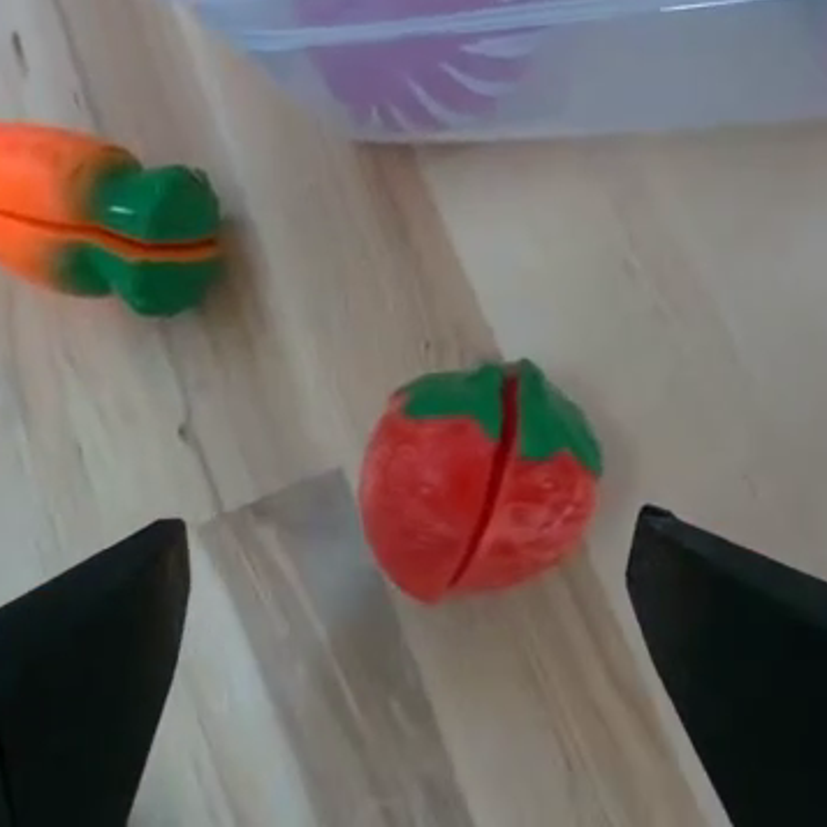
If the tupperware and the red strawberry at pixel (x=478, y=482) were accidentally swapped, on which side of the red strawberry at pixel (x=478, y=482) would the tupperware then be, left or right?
left

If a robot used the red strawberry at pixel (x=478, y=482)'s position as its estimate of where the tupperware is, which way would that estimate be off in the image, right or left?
left

